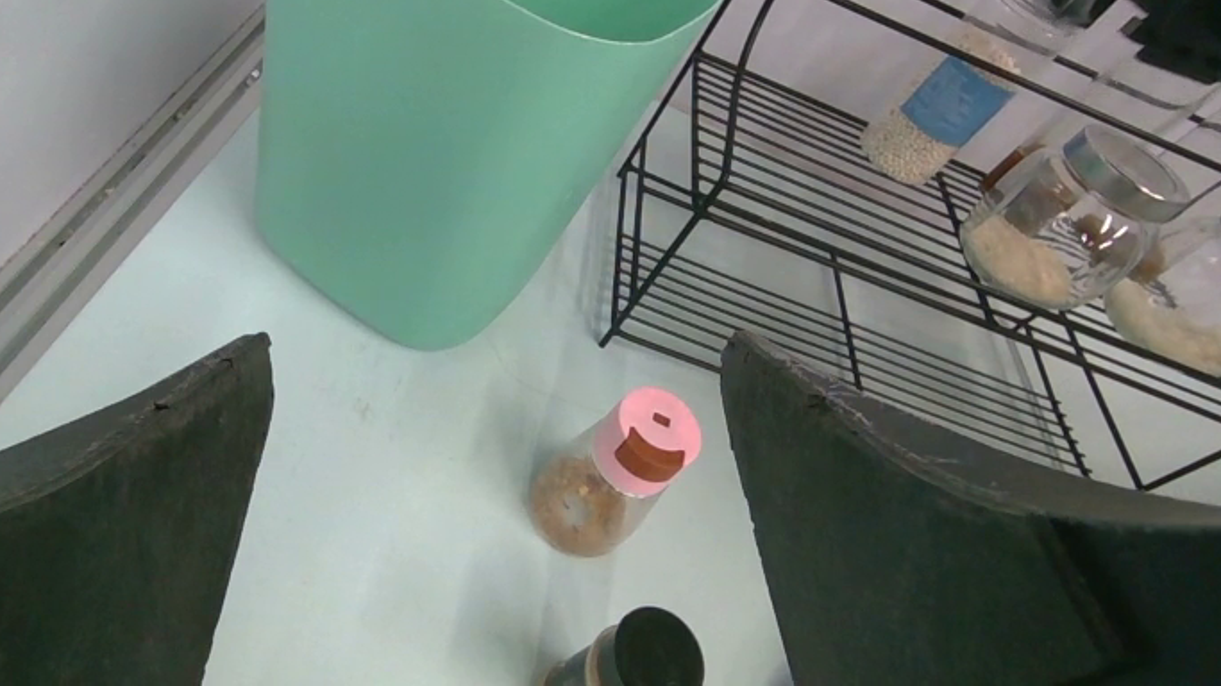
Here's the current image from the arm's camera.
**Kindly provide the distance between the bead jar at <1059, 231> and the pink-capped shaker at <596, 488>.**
0.339 metres

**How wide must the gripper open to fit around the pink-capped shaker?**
0.050 metres

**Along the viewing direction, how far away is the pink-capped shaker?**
0.405 metres

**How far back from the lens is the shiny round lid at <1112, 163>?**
0.449 metres

